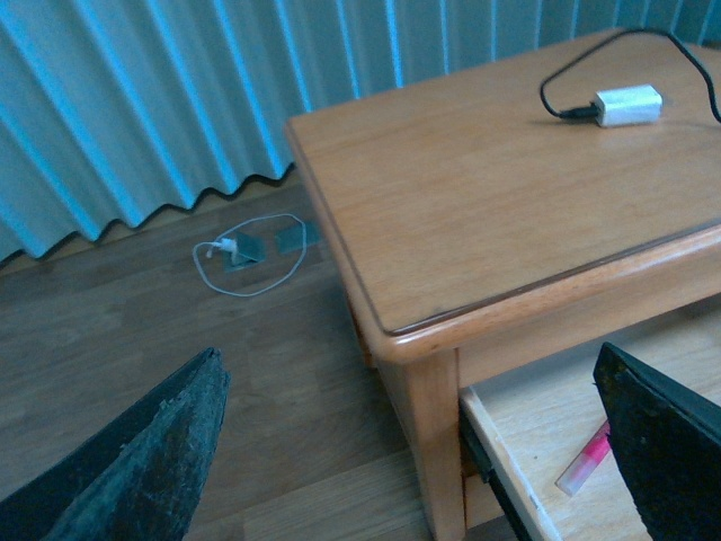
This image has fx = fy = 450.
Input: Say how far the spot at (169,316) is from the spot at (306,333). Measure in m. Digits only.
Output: 0.383
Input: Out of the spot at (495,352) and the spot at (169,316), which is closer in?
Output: spot at (495,352)
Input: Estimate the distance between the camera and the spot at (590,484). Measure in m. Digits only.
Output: 0.385
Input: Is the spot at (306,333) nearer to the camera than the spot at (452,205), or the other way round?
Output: spot at (452,205)
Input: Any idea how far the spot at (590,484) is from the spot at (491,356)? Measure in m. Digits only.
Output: 0.164
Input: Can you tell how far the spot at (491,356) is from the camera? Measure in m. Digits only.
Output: 0.335
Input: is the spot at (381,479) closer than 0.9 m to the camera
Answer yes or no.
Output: Yes
